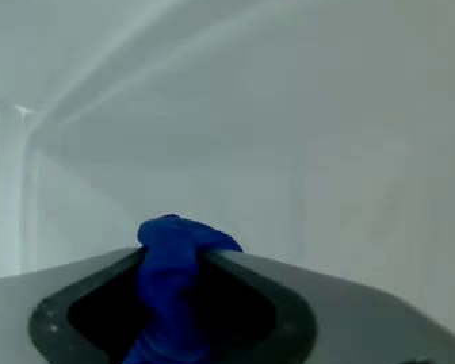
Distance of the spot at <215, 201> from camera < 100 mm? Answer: No
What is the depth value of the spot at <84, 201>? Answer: Close to 116 mm.
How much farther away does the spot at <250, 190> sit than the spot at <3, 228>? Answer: The spot at <250, 190> is 98 mm farther back.
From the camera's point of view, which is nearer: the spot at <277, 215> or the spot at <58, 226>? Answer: The spot at <58, 226> is closer to the camera.
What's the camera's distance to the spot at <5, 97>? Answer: Depth: 75 mm.
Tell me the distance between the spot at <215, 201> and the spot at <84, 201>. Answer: Estimated: 107 mm.
